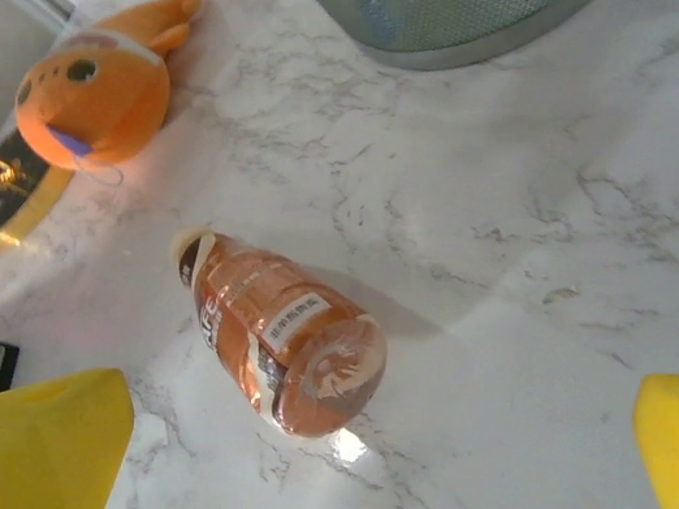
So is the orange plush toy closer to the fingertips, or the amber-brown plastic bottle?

It would be the amber-brown plastic bottle.

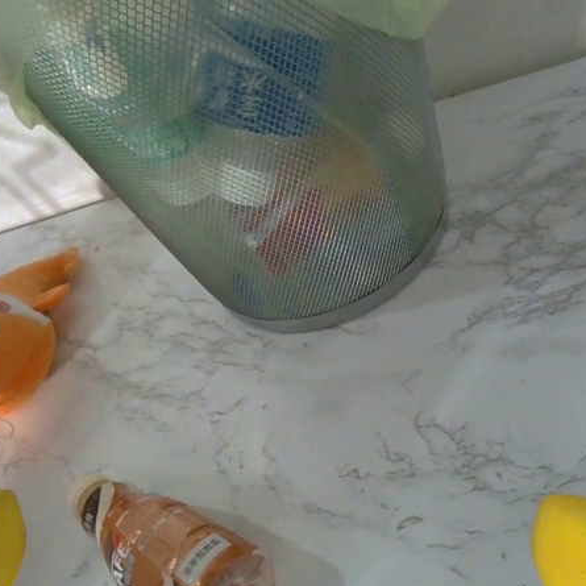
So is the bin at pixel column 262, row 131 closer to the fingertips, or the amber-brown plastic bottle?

It would be the amber-brown plastic bottle.

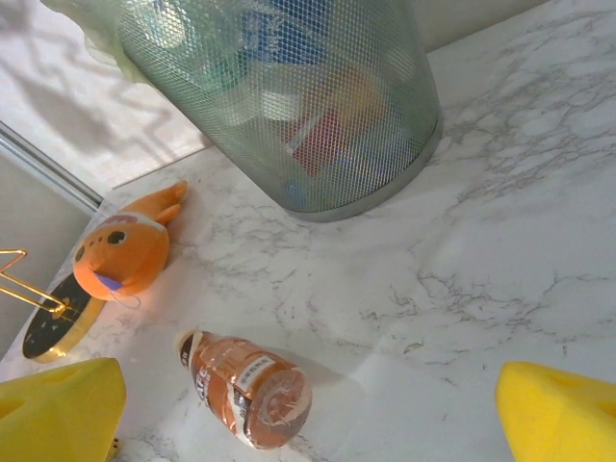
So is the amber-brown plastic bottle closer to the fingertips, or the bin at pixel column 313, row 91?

It would be the amber-brown plastic bottle.

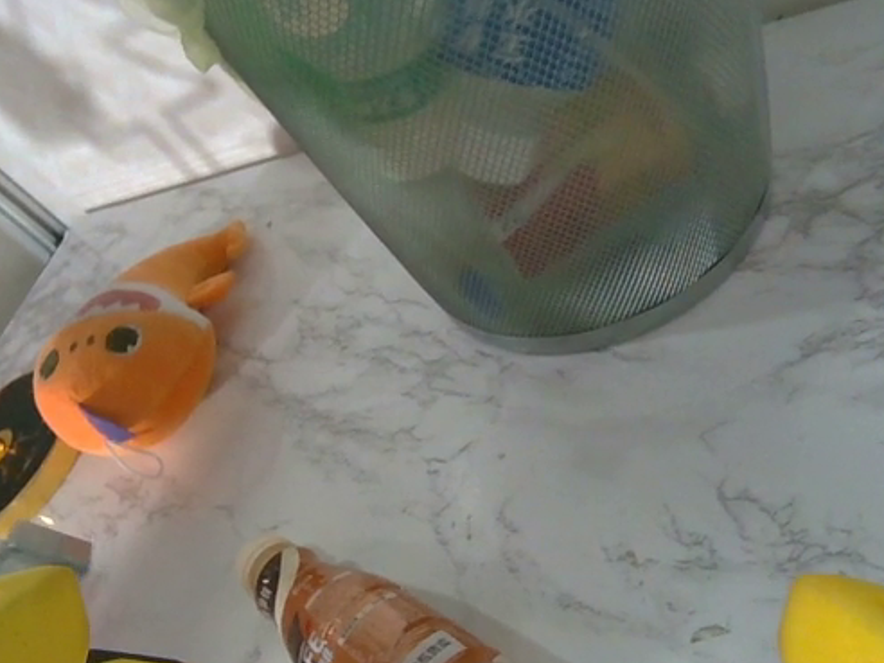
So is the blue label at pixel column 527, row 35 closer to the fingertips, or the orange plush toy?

It would be the blue label.

